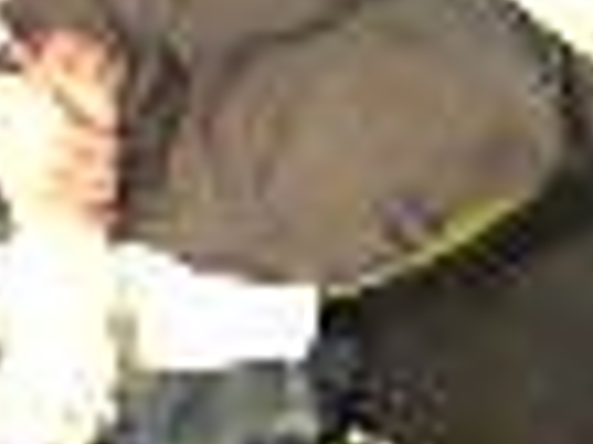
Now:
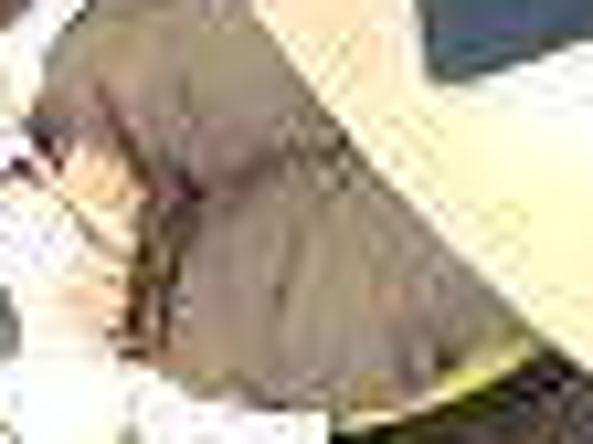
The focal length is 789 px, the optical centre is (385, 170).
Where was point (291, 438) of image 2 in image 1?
[288, 308]
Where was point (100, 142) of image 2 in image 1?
[81, 23]
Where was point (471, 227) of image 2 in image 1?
out of view
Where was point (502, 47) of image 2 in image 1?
out of view
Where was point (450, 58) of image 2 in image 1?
out of view
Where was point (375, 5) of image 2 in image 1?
out of view
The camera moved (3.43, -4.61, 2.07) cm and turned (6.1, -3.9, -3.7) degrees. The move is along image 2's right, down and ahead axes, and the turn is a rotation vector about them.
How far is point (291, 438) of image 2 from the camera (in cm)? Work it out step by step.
Match in image 1: (288, 308)
Lens distortion: too large to triangulate
Estimated depth ≈ 67.0 cm
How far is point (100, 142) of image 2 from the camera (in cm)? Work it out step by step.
Match in image 1: (81, 23)
Lens distortion: too large to triangulate
Estimated depth ≈ 62.7 cm
